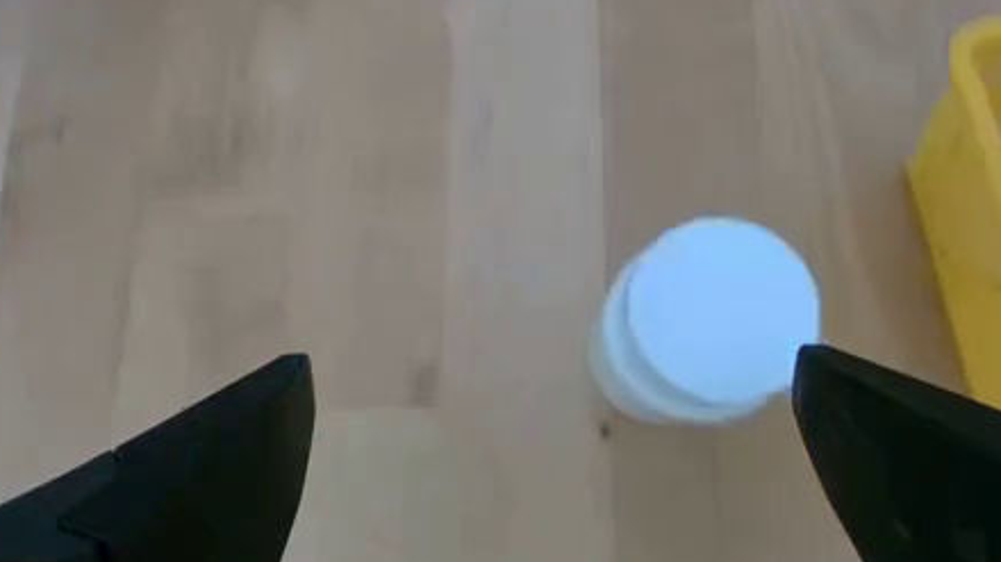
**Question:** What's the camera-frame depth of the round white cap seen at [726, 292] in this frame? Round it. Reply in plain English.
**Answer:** From the lens, the round white cap seen at [726, 292] is about 13 cm away.

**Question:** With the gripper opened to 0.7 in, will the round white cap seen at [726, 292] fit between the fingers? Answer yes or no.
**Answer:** No

